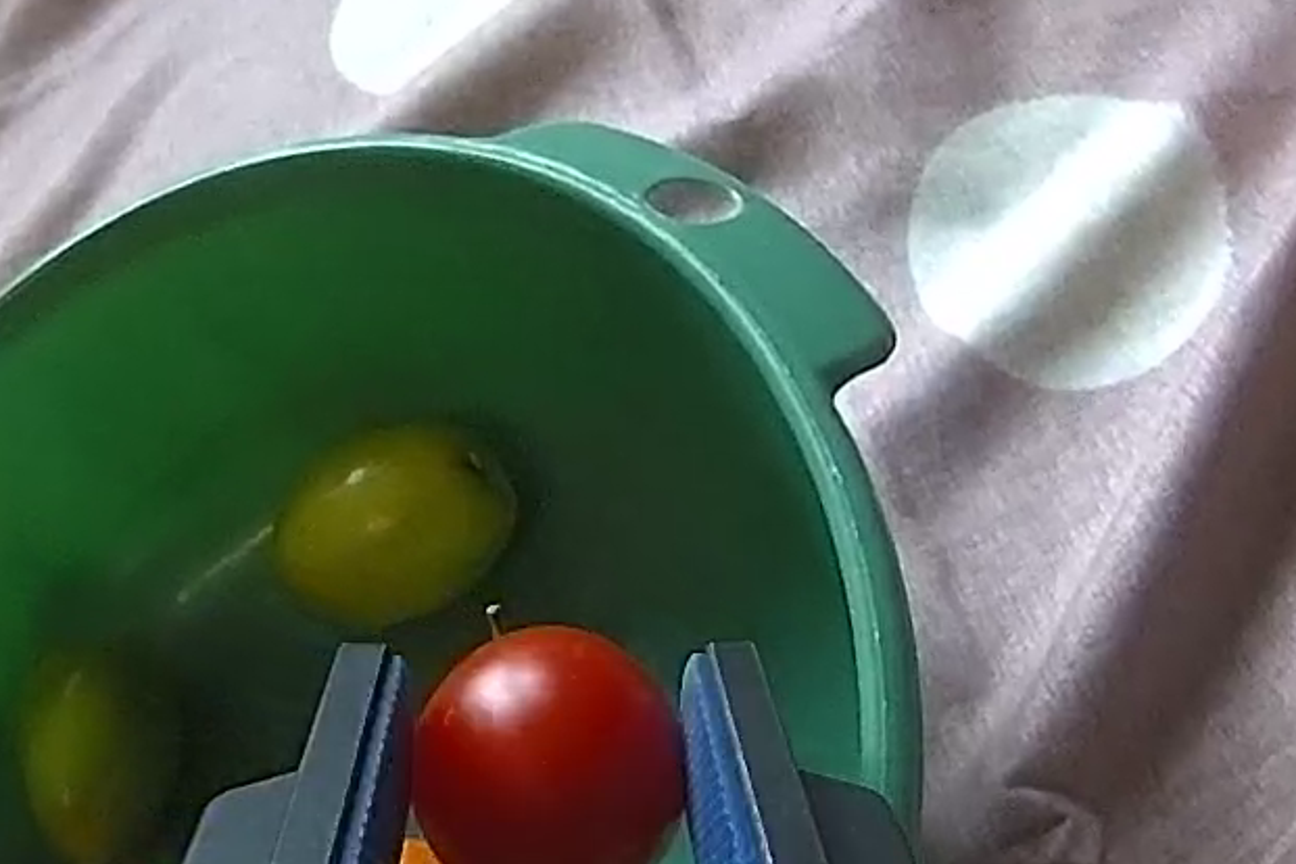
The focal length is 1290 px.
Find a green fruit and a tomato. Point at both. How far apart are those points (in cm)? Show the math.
Green fruit: at (403, 516), depth ≈ 22.2 cm
Tomato: at (541, 750), depth ≈ 11.7 cm
Gap in the image plane ≈ 2.6 cm
Depth gap = 22.2 - 11.7 = 10.5 cm
Distance = √(gap in the image plane² + depth gap²) = √(2.6² + 10.5²) = 10.8 cm
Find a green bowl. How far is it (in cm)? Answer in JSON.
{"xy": [587, 299], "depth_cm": 19.2}
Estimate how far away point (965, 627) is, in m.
0.201
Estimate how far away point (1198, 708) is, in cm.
17.9
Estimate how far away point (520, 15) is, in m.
0.315
